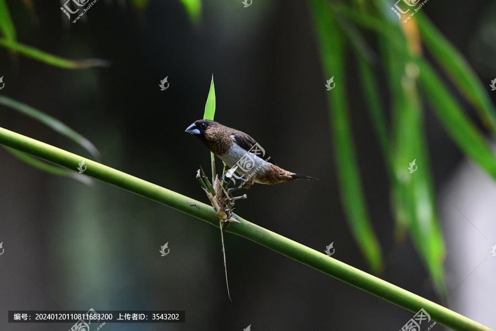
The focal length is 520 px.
Of the spot at column 210, row 213 and the green leaf at column 404, row 154, is the latter farther from the camera? (yes/no) Answer: yes
What distance separates the small bird at column 241, row 154 from the camera? Measure in m. Number only. Answer: 0.372
Checking: how far is the spot at column 237, row 148 from my camera right now? Measure in m. Number only. Answer: 0.372
The spot at column 237, row 148 to the green leaf at column 404, row 154, how far? Measure in m. Number only. Answer: 0.165
Along the viewing direction, how far away is the spot at column 344, row 162? Measure in m. Number only. Answer: 0.448
How far back from the lens is the spot at column 233, row 149? Measure in m. Number only. Answer: 0.370
